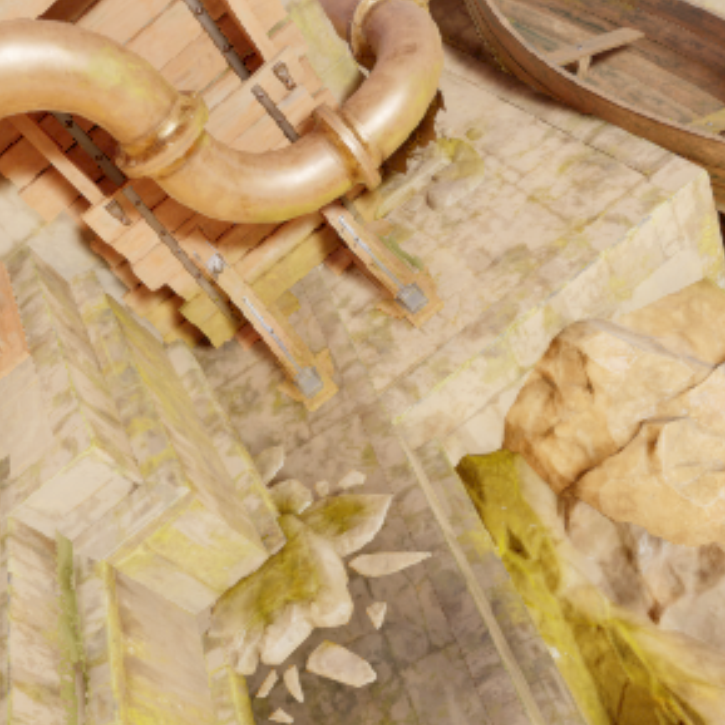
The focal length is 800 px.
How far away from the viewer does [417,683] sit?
456 centimetres

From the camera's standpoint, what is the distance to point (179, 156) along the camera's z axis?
208 inches

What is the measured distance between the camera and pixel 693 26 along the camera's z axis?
25.1ft

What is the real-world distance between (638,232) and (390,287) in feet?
6.14

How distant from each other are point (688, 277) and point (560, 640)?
296 centimetres

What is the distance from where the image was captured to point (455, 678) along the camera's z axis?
4.48 m

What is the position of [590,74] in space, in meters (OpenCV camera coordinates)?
(2.23, -2.84, 8.25)

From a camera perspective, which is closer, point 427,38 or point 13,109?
point 13,109

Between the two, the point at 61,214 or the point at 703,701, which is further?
the point at 61,214

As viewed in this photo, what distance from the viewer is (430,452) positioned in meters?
6.00

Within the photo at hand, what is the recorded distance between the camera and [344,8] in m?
7.11

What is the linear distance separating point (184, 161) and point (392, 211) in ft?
7.52

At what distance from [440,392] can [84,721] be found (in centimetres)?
319

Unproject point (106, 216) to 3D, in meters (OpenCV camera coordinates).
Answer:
(-1.96, -1.09, 6.05)

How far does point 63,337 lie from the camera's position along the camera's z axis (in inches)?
211

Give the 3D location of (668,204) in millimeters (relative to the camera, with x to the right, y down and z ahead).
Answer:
(2127, -1094, 5840)

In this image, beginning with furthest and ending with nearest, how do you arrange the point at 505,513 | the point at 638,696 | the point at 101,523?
1. the point at 505,513
2. the point at 638,696
3. the point at 101,523

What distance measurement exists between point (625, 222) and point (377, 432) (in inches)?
91.1

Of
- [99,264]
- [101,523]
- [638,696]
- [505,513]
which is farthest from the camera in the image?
[99,264]

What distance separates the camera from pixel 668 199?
5826 mm

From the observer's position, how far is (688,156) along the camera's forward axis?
624 cm

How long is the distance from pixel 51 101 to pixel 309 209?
2.00 metres

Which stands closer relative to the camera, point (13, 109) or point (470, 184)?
point (13, 109)
